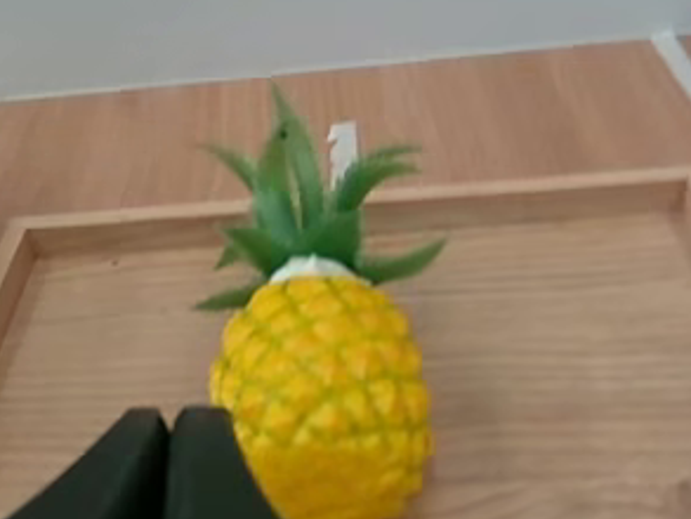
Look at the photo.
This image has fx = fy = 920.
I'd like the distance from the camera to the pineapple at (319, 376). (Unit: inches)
8.5
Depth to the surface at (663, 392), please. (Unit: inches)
10.9
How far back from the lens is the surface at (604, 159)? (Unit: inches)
15.3
